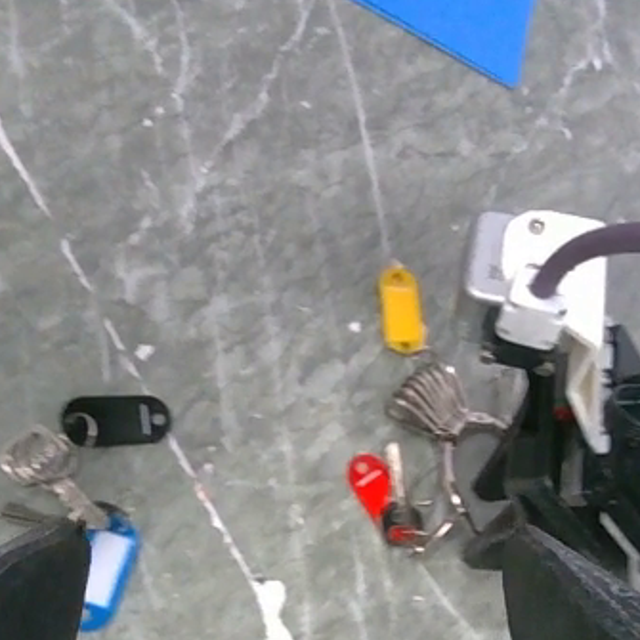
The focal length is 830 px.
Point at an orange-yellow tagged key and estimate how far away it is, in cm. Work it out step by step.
Pixel: (396, 281)
Edge pixels: (393, 264), (408, 354)
Apparent span = sqrt((408 - 393)**2 + (354 - 264)**2) = 91 px
Real span ~ 5.1 cm
Distance = focal length * real span / apparent span = 830 * 5.1 / 91 = 46.5 cm
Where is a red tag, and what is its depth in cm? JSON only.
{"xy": [369, 472], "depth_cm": 40.9}
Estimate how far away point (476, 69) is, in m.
0.514
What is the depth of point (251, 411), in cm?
39.2
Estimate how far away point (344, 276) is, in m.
0.434
